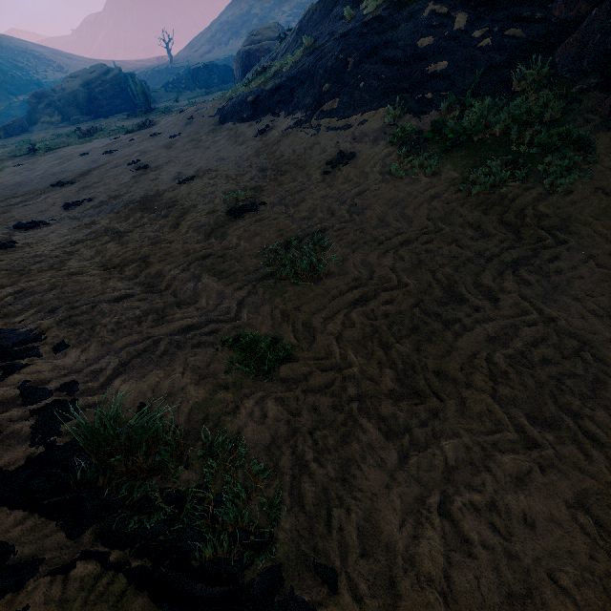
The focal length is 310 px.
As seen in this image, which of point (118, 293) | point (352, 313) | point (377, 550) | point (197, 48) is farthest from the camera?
point (197, 48)

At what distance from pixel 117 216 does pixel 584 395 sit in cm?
870

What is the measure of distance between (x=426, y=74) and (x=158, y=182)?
25.3 ft

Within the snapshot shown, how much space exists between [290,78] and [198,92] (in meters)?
38.2

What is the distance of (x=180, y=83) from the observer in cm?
4681

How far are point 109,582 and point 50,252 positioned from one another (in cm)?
609

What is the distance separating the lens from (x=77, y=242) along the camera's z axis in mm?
6164

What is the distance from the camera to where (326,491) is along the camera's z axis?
1810 millimetres

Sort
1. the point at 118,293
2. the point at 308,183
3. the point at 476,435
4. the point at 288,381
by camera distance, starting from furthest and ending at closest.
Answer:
the point at 308,183
the point at 118,293
the point at 288,381
the point at 476,435

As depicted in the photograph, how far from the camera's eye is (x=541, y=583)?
1.46 metres

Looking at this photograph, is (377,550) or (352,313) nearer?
(377,550)

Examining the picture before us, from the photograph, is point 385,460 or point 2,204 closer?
point 385,460

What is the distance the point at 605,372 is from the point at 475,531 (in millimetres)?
1777

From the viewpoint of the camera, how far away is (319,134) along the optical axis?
8484mm

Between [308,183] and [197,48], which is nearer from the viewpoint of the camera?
[308,183]

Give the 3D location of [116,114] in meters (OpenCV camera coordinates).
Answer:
(-23.30, -23.65, 37.75)

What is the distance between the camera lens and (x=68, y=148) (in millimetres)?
19141

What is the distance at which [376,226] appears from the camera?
16.0 ft

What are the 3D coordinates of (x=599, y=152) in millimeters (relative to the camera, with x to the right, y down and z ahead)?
(4268, -2228, 4441)

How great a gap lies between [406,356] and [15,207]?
12131mm

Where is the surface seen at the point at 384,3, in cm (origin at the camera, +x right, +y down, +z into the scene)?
(248, -950, 960)

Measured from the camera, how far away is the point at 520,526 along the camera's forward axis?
1.67m

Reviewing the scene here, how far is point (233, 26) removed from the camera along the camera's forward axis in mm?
73125
